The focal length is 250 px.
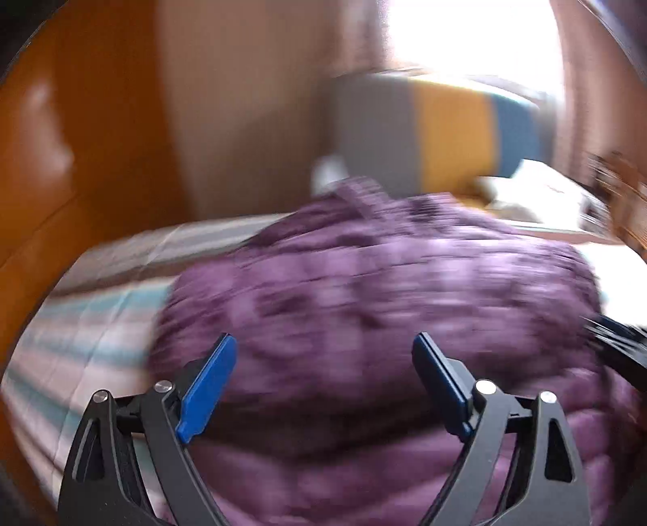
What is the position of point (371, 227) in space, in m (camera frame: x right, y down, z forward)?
(0.052, -0.047, 0.263)

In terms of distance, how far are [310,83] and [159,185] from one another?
94.8 centimetres

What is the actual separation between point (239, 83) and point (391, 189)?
96.8 centimetres

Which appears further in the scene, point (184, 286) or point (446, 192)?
point (446, 192)

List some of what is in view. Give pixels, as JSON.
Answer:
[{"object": "jacket", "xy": [384, 308]}]

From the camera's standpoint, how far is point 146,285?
29.6 cm

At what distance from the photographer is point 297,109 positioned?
3.519 ft

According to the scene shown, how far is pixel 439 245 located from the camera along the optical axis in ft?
0.769

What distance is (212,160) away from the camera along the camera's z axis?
4.108 feet

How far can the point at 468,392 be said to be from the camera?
0.198ft

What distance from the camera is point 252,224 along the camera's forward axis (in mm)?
389

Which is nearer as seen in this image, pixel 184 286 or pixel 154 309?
pixel 184 286

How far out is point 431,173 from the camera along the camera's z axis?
36.03 inches

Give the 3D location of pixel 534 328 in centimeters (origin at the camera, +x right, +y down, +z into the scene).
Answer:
(16.3, 4.4, 13.8)

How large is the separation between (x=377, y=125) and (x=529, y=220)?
2.171 feet

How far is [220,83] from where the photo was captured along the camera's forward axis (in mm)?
971

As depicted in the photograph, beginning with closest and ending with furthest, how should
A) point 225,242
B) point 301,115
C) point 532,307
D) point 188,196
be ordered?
point 532,307
point 225,242
point 301,115
point 188,196

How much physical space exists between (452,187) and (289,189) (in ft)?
2.817
